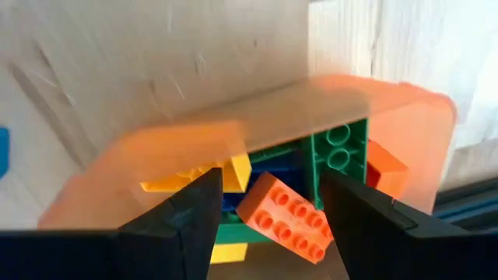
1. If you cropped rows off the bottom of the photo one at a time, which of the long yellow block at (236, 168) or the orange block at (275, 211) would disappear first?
the orange block
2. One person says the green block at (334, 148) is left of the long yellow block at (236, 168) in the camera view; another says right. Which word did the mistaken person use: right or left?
left
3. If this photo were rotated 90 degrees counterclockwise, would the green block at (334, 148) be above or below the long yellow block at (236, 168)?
above
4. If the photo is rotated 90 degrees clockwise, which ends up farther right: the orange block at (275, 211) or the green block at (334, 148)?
the green block
